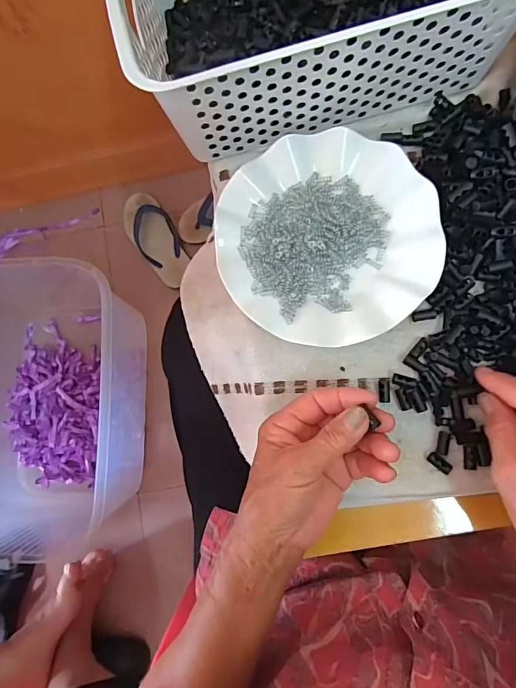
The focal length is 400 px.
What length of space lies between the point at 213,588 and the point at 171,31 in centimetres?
49.3

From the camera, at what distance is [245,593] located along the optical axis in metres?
0.283

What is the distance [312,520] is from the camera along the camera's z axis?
0.955ft

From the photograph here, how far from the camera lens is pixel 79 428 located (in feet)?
2.696

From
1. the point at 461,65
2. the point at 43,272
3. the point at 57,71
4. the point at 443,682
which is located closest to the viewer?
the point at 443,682

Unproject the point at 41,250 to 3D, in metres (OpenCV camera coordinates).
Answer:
(-0.504, -0.218, 0.943)

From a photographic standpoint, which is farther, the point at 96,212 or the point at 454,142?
the point at 96,212

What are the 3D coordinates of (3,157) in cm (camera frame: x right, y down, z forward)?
(-50.5, -37.0, 80.3)

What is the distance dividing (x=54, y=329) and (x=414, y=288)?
80.6 centimetres

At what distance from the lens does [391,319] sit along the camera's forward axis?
0.328 meters

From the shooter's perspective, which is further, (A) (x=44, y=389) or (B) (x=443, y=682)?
(A) (x=44, y=389)

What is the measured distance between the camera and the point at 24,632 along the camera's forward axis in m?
0.671

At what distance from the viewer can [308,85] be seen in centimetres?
30.6

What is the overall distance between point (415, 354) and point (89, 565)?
72.0 centimetres

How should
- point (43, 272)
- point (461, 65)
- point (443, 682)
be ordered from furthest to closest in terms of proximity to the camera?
point (43, 272), point (461, 65), point (443, 682)

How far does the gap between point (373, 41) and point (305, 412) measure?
264 millimetres

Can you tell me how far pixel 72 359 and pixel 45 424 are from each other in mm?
143

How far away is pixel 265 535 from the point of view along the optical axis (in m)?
0.274

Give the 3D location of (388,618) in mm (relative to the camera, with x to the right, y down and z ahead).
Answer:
(100, 211, 311)

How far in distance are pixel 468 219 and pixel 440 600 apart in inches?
12.32

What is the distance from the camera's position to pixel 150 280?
2.912 ft

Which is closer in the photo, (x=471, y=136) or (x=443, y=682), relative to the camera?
(x=443, y=682)

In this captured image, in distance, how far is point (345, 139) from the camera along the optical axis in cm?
35.6
